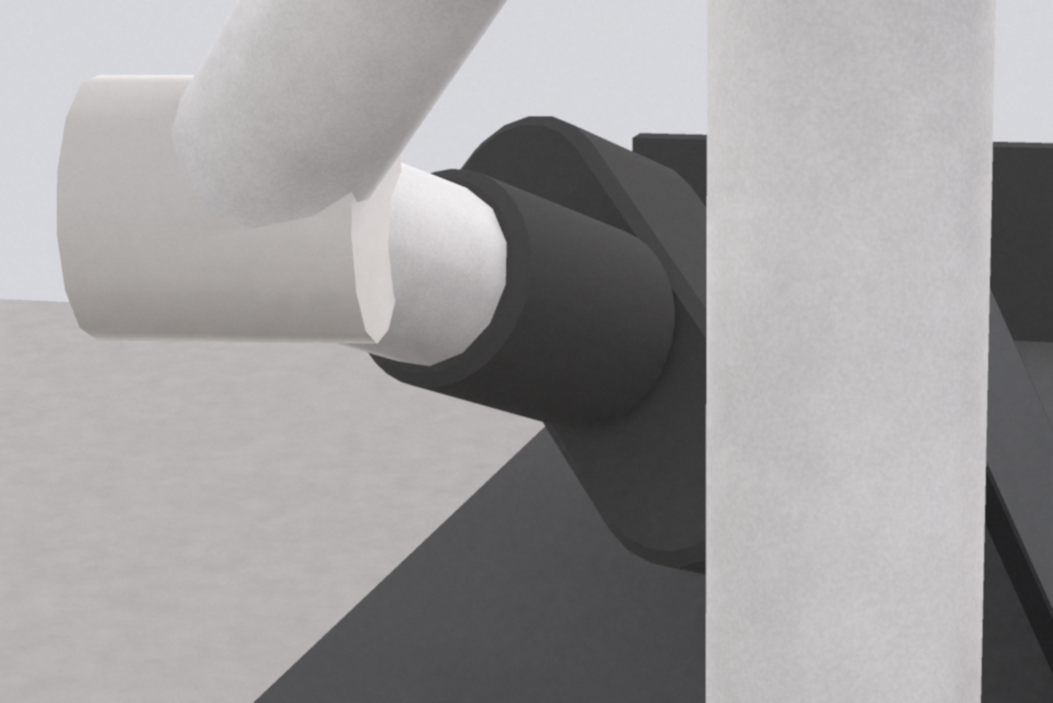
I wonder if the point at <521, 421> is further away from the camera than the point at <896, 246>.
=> Yep
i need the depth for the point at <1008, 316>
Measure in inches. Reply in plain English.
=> Its depth is about 59.2 inches.
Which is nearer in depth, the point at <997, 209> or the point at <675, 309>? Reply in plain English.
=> The point at <675, 309> is closest.
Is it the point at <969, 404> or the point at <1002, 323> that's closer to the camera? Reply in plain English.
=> I'd say the point at <969, 404>.
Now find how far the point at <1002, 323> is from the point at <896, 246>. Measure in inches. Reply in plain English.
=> Straight line: 33.1 inches.
